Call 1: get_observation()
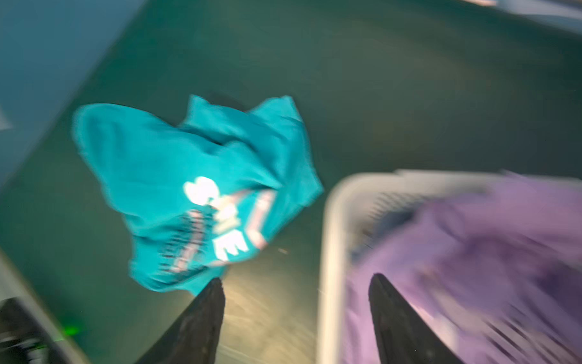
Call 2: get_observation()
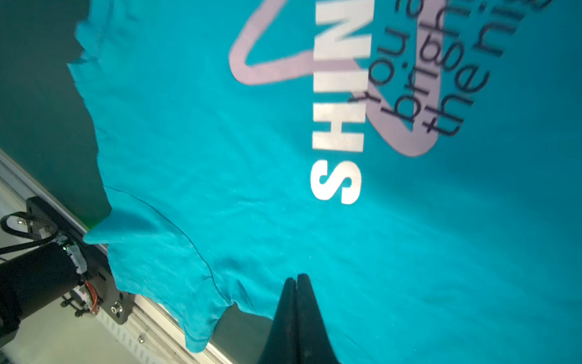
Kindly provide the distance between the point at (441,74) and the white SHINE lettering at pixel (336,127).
Somewhere around 5.8 centimeters.
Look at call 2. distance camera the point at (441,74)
10.7 centimeters, roughly.
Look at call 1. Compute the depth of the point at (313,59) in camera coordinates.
Close to 34.5 centimeters.
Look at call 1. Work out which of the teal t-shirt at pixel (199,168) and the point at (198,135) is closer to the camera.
The teal t-shirt at pixel (199,168), I think.
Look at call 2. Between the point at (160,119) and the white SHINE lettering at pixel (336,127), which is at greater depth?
Probably the point at (160,119).
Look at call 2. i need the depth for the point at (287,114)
Around 14.0 centimeters.
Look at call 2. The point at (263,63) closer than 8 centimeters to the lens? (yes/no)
no
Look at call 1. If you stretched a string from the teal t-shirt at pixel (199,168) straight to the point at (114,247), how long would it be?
Looks like 20.6 centimeters.
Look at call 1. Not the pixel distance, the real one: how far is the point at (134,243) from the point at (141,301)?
7.7 centimeters or so.
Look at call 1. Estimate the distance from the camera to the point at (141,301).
The camera is 31.4 centimeters from the point at (141,301).
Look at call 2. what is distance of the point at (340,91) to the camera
Its depth is about 12.6 centimeters.
